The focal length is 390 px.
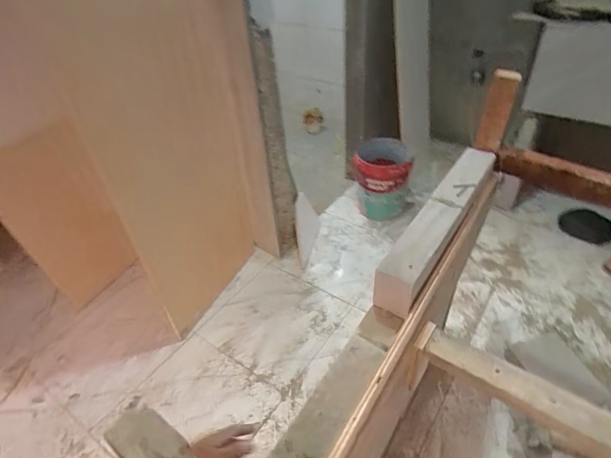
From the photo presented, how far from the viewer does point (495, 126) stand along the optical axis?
3.199ft

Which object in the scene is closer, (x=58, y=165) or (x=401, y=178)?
(x=58, y=165)

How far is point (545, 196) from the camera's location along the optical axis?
196.8 centimetres

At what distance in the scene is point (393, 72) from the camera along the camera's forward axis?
220.8 centimetres

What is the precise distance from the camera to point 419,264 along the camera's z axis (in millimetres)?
708

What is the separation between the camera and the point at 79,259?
1782mm

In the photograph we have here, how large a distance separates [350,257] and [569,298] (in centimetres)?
95.8

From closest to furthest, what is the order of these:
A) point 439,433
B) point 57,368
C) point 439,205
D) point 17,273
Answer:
1. point 439,205
2. point 439,433
3. point 57,368
4. point 17,273

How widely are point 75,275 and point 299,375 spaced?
111.1 cm

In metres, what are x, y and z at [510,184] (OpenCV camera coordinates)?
(1.086, -0.236, 2.050)

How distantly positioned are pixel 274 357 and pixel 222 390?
222 mm

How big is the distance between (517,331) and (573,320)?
0.864 feet

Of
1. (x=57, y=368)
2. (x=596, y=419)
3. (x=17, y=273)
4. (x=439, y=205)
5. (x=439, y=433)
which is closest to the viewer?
(x=596, y=419)

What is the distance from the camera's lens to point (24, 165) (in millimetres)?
1601

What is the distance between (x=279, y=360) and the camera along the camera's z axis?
152.9 centimetres

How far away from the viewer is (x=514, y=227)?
6.367 ft

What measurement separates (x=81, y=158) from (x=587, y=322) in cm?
213.4

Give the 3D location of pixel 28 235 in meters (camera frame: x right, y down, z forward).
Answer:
(-1.173, 0.028, 1.714)

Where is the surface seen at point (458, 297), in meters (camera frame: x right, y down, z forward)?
(0.667, 0.299, 1.692)

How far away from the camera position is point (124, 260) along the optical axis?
5.857 ft

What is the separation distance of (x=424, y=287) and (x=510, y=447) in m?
0.908

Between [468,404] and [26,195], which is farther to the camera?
[26,195]

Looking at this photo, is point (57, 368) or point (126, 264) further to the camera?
point (126, 264)
